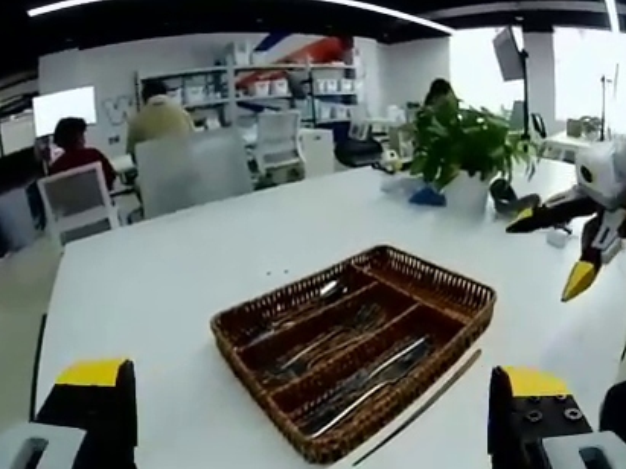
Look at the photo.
| pixel x=421, y=364 camera distance | 0.38 m |
| farther object (pixel x=131, y=58 | pixel x=546, y=172) | Pixel x=131, y=58 |
| farthest of pixel x=142, y=414 and pixel x=220, y=143 | Pixel x=220, y=143 |
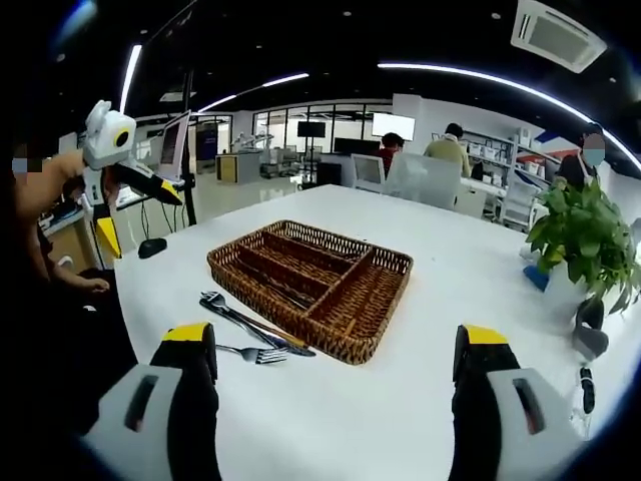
| pixel x=249, y=211 camera distance | 0.76 m |
| farther object (pixel x=422, y=194 | pixel x=285, y=111) | Pixel x=285, y=111 |
| farthest of pixel x=444, y=332 and pixel x=270, y=165 | Pixel x=270, y=165 |
